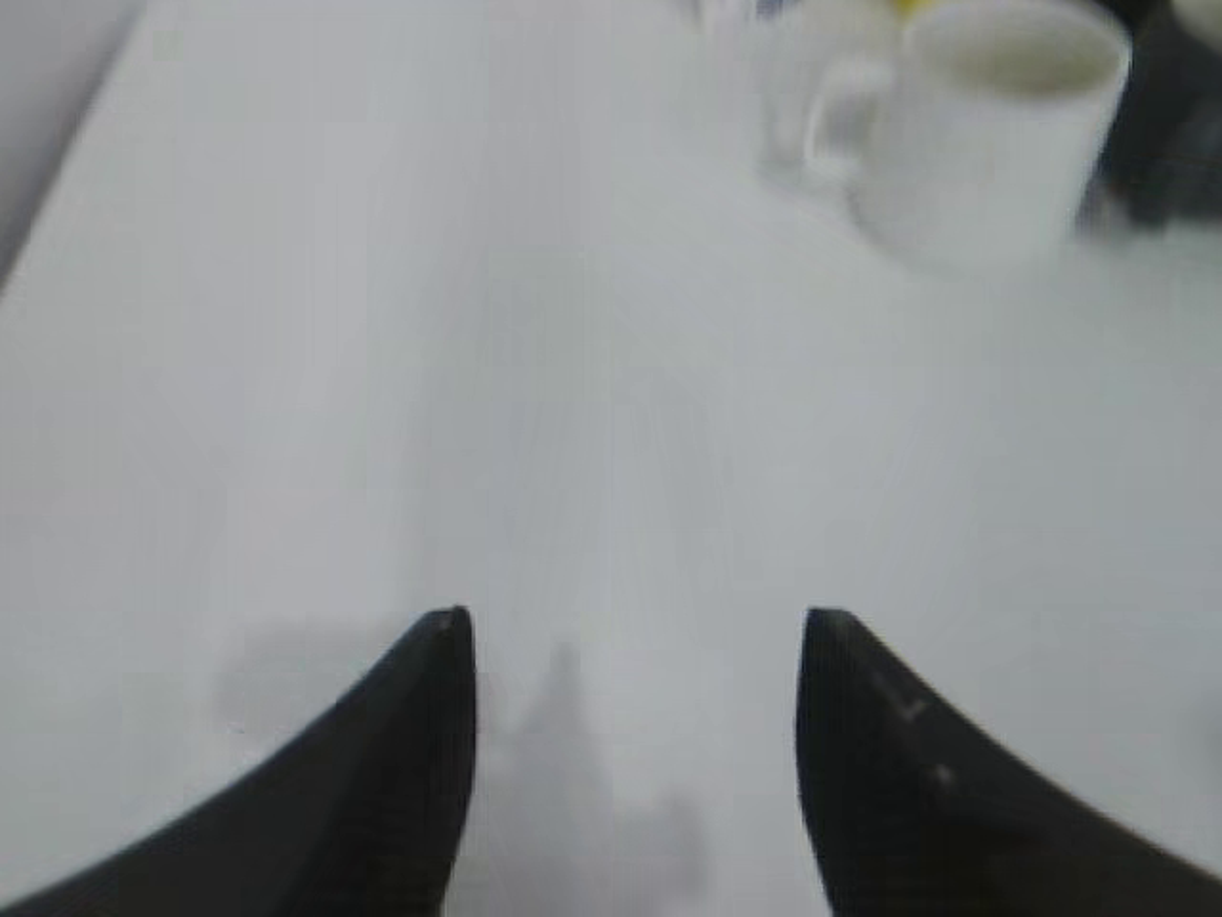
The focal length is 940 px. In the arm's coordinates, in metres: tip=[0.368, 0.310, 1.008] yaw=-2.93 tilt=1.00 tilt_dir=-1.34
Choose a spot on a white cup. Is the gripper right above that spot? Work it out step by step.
White cup: pixel (993, 119)
Going straight down, the gripper lands at: (635, 912)
Gap right in the image ≈ 0.130 m
Gap up in the image ≈ 0.241 m
Image right, in the arm's axes = (cos(yaw), sin(yaw)) = (cos(-2.93), sin(-2.93)) = (-0.978, -0.210)
Image up, in the arm's axes = (-sin(yaw), cos(yaw)) = (0.210, -0.978)
Move = gap right * image right + gap up * image up = 0.130 * (-0.978, -0.210) + 0.241 * (0.210, -0.978) = (-0.077, -0.263) m
Target = tip + move = (0.368, 0.310) + (-0.077, -0.263) = (0.291, 0.047) m
Distance to move = sqrt((-0.077)^2 + (-0.263)^2) = 0.274 m
Lined up (within 0.02 m)? 0.274 >= 0.02, so no
